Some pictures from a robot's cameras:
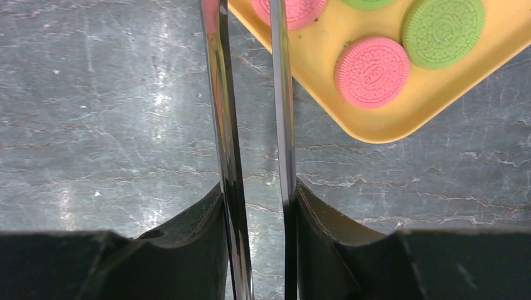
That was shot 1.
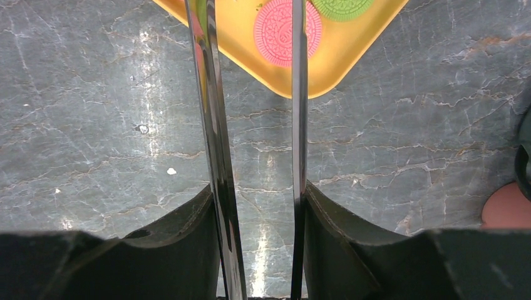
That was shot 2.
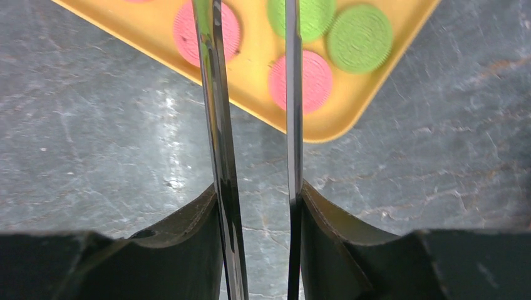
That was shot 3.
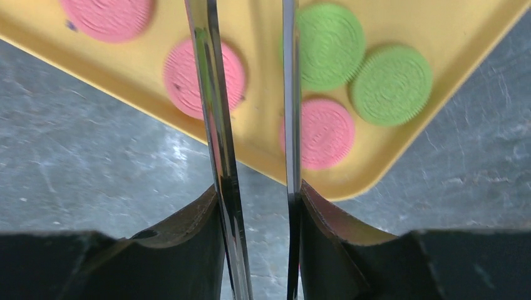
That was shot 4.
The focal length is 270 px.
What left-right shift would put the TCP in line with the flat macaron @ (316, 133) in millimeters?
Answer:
It comes to 33 millimetres to the right.
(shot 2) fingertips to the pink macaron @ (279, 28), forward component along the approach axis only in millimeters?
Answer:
That'd be 91 millimetres.
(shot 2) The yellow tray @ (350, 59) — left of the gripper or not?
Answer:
no
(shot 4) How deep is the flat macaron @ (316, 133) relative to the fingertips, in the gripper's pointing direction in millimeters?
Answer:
Close to 27 millimetres.
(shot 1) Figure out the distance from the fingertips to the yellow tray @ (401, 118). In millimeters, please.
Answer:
My estimate: 109 millimetres.
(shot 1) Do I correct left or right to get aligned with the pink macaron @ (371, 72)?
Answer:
That's right.
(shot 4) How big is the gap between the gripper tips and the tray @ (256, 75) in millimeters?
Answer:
That's about 60 millimetres.
